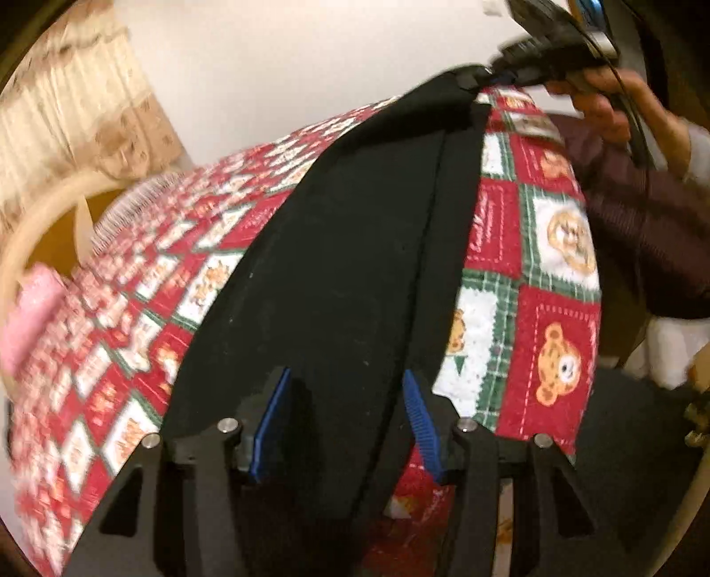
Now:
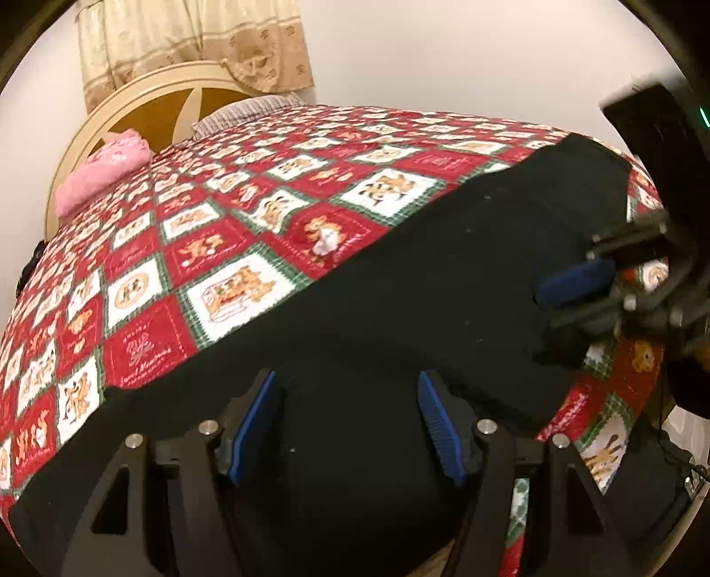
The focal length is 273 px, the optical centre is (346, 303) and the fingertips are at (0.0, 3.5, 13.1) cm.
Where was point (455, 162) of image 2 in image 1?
[272, 213]
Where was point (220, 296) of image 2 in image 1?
[124, 451]
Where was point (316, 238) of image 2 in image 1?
[164, 370]
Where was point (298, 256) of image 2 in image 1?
[156, 395]
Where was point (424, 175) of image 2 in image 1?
[239, 251]
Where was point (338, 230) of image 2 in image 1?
[176, 359]
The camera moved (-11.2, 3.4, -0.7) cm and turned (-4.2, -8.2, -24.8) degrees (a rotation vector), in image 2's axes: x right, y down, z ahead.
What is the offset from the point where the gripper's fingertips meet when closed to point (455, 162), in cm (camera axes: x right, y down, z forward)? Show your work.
Match in image 1: (272, 213)
Lens distortion: too large to triangulate
Depth ≈ 26.1 cm
Right of the camera ≈ 12.2 cm
Down from the camera ≈ -15.9 cm
Offset = (right, down, depth) - fingertips = (12.2, -15.9, 26.1) - (0.0, 3.5, 13.1) = (12.2, -19.4, 13.0) cm
Would the fingertips close on that exact spot? no
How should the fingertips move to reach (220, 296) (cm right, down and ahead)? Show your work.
Match in image 1: (124, 451)
Lens distortion: too large to triangulate
Depth ≈ 19.4 cm
Right of the camera ≈ -9.7 cm
Down from the camera ≈ -0.5 cm
Offset = (right, down, depth) - fingertips = (-9.7, -0.5, 19.4) - (0.0, 3.5, 13.1) = (-9.7, -4.0, 6.3) cm
Would the fingertips close on that exact spot? no
